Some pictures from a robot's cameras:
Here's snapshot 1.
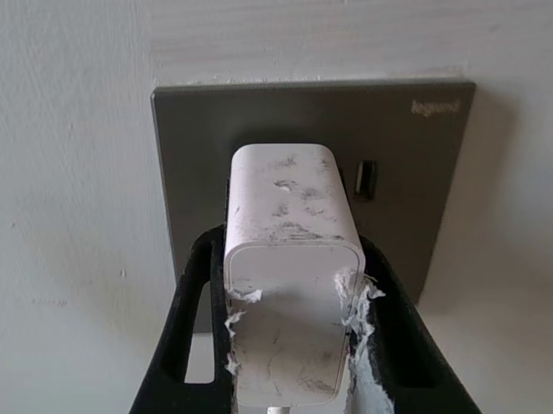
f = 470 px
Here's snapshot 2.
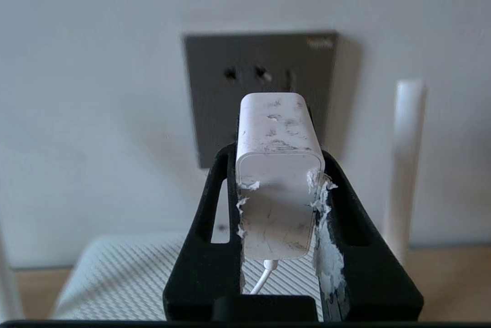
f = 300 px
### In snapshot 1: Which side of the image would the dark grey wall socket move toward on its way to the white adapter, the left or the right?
left

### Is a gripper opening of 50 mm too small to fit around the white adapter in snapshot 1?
no

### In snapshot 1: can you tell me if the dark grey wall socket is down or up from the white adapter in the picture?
up

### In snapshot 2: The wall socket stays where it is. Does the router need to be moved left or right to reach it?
right

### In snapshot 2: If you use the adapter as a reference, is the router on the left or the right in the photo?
left

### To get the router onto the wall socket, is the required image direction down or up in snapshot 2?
up

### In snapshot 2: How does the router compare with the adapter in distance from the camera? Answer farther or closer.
farther

